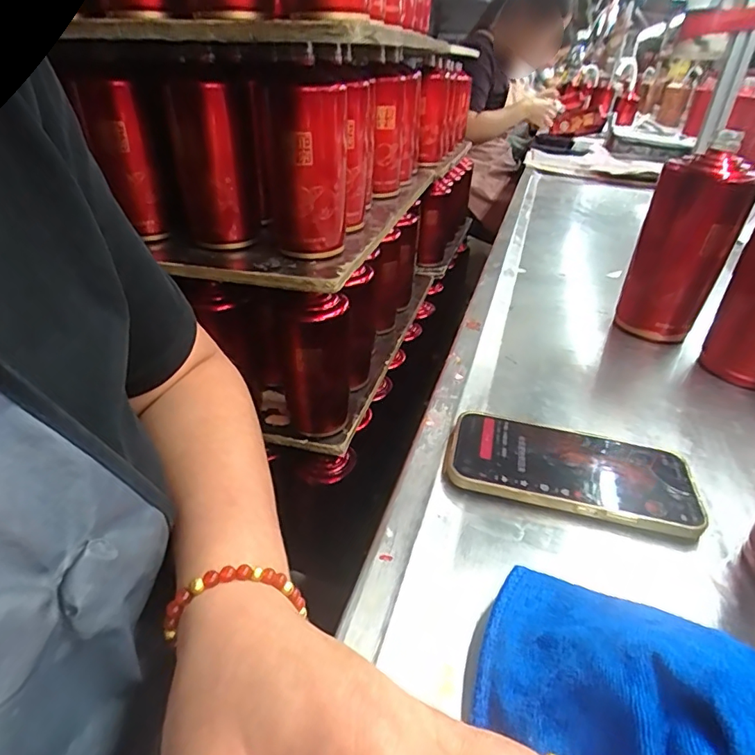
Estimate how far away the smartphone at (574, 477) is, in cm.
34.3
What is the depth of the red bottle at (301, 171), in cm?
51.0
